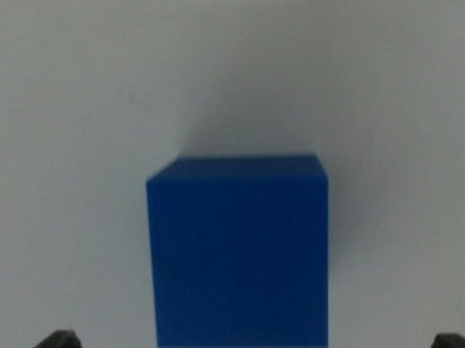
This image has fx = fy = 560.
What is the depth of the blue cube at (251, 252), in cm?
15.4
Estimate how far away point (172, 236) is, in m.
0.153
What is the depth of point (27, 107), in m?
0.199
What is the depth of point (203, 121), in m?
0.194
